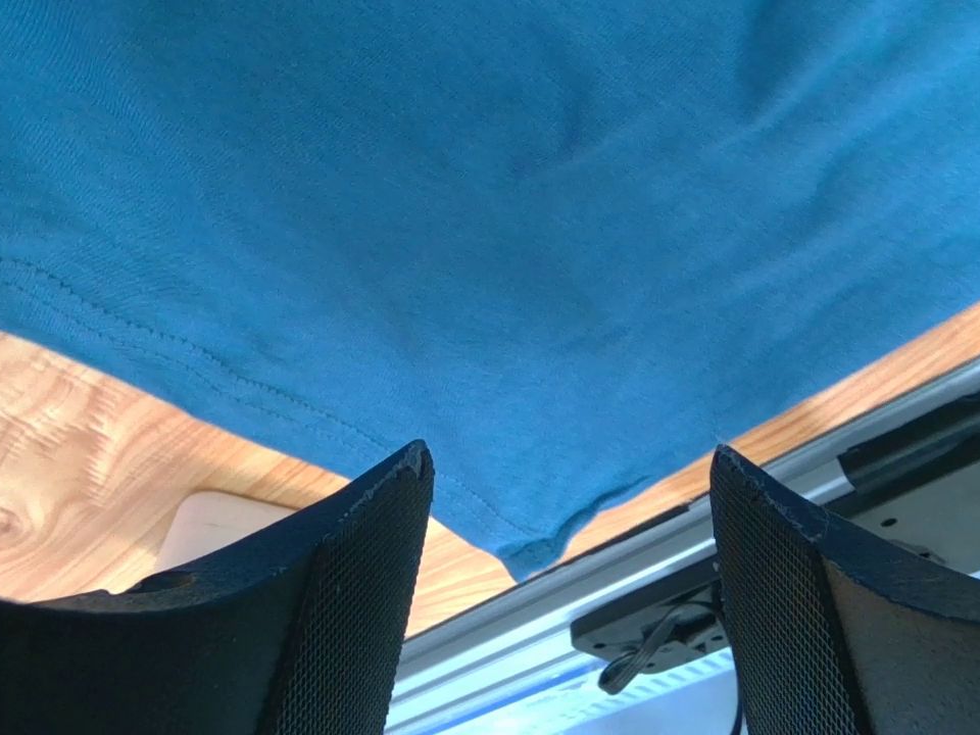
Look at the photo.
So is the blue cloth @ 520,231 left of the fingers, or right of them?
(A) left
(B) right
A
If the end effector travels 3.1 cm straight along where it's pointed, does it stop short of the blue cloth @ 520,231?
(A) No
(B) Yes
B
